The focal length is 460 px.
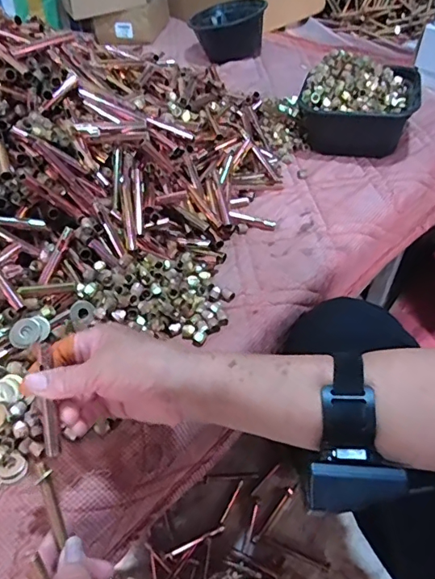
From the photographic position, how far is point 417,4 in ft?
3.398

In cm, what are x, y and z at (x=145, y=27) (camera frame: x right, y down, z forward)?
(-15.8, -57.5, 101.8)

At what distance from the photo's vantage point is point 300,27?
1.075m

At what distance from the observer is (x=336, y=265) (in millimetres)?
552

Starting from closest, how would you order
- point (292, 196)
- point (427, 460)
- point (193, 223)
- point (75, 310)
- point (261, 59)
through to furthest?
1. point (427, 460)
2. point (75, 310)
3. point (193, 223)
4. point (292, 196)
5. point (261, 59)

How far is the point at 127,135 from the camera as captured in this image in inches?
21.25

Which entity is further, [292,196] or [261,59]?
[261,59]

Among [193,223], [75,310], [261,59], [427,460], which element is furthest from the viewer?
[261,59]

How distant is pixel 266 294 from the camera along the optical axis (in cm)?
51.7

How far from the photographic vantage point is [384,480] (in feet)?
1.030

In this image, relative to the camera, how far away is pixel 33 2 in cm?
101.0

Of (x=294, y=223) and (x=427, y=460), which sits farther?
(x=294, y=223)

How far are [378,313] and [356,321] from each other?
24mm

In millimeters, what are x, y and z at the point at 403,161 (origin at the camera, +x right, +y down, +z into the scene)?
(265, -182, 661)

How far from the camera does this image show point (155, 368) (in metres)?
0.331

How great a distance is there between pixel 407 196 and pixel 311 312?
253 millimetres

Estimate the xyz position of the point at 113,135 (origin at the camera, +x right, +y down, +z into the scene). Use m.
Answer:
(-0.120, -0.178, 0.535)

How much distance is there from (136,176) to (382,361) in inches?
13.67

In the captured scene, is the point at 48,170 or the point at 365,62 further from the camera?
the point at 365,62

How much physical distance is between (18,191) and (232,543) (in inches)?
24.72

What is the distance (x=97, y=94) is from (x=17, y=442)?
15.71 inches

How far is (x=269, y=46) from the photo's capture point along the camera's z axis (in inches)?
38.67
